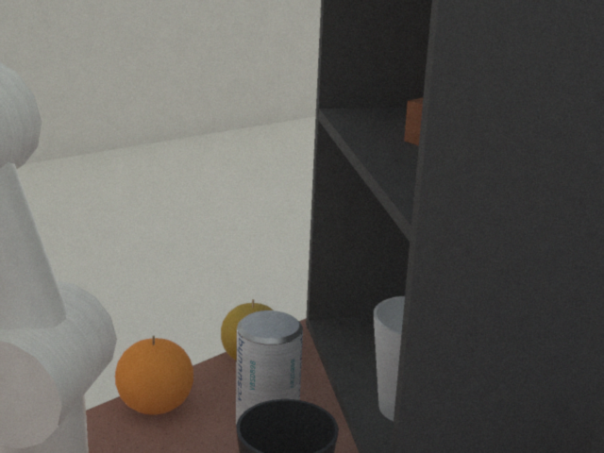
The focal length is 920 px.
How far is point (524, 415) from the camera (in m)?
0.813
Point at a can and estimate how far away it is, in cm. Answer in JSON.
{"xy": [267, 359], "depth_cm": 89.8}
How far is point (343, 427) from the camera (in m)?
0.972
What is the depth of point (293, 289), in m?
3.179
